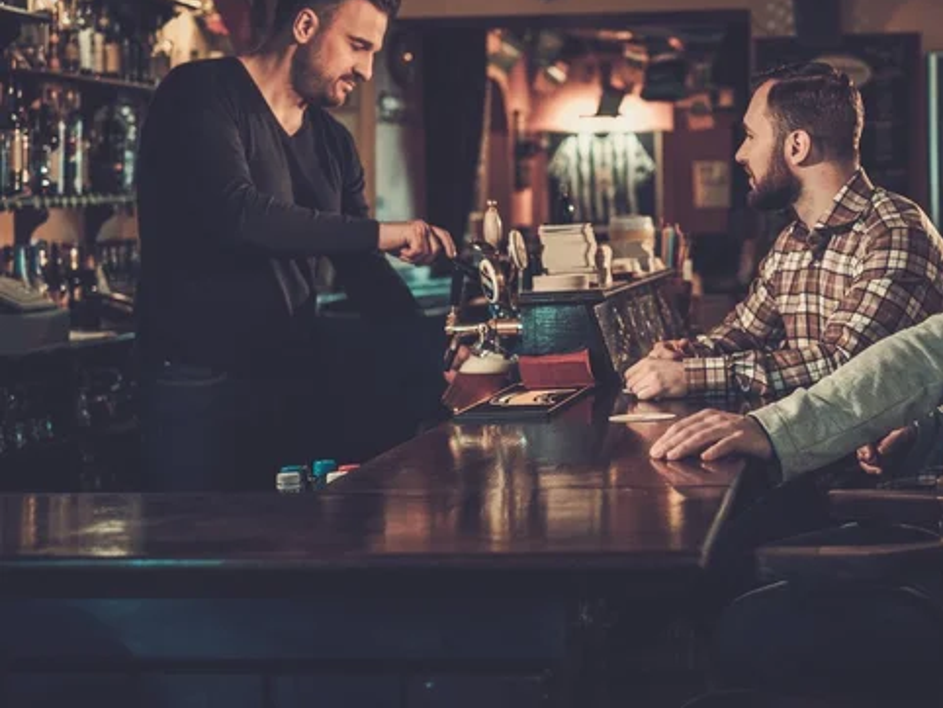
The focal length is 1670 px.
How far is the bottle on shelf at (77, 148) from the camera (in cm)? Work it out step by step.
Opposite edges: (77, 90), (74, 195)
Real size ~ 38.4 cm
Size in pixels = sqrt((77 - 74)**2 + (195 - 90)**2) = 105 px
Depth = focal length * real size / size in pixels = 1670 * 38.4 / 105 = 610.7 cm
